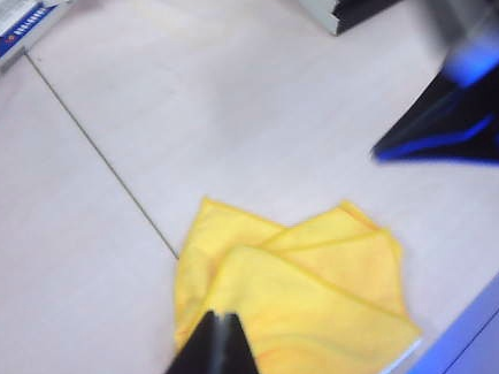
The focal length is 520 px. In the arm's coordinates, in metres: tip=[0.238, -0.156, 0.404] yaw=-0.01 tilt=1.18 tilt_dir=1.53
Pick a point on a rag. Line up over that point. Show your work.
Rag: pixel (290, 302)
Spot straight below the gripper: below the image
Error right in the image ~ 0.053 m
Error up in the image ~ 0.130 m
Image right, in the arm's axes = (cos(yaw), sin(yaw)) = (cos(-0.01), sin(-0.01)) = (1.000, -0.010)
Image up, in the arm's axes = (-sin(yaw), cos(yaw)) = (0.010, 1.000)
Move = error right * image right + error up * image up = 0.053 * (1.000, -0.010) + 0.130 * (0.010, 1.000) = (0.054, 0.129) m
New position = tip + move = (0.238, -0.156) + (0.054, 0.129) = (0.292, -0.027) m
Length of the move = sqrt(0.054**2 + 0.129**2) = 0.140 m
Lined up before moving (within 0.02 m)? 0.140 >= 0.02, so no
